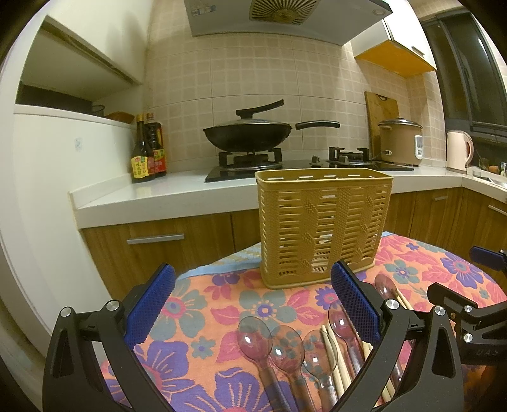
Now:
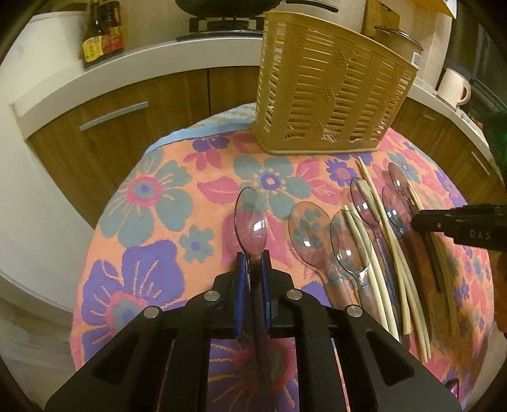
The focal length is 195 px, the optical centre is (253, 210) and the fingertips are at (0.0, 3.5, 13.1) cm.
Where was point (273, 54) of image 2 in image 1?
[262, 212]
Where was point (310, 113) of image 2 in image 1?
[296, 255]
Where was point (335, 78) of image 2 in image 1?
[309, 224]
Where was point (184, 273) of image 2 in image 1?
[190, 363]
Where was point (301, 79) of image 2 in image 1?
[282, 231]
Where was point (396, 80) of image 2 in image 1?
[370, 201]
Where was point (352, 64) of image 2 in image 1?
[321, 207]
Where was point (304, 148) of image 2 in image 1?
[298, 281]
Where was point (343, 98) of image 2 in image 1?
[321, 236]
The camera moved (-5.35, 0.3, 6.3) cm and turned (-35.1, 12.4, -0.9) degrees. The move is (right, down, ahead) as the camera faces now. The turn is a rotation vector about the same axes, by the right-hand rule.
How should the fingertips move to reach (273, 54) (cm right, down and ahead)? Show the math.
In image 1: (262, 212)
Lens distortion: too large to triangulate
Depth: about 12.6 cm
Right of the camera: about 1.8 cm
Down from the camera: about -13.4 cm
Offset = (right, down, depth) - fingertips = (1.8, -13.4, 12.6) - (0.0, 3.5, 13.1) = (1.8, -16.9, -0.5) cm
Would the fingertips close on that exact spot? no
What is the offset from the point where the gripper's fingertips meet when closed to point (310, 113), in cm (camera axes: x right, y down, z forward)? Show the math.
In image 1: (296, 255)
Lens distortion: too large to triangulate
Depth: about 16.6 cm
Right of the camera: about 5.5 cm
Down from the camera: about -9.4 cm
Offset = (right, down, depth) - fingertips = (5.5, -9.4, 16.6) - (0.0, 3.5, 13.1) = (5.5, -12.9, 3.5) cm
Would the fingertips close on that exact spot? no
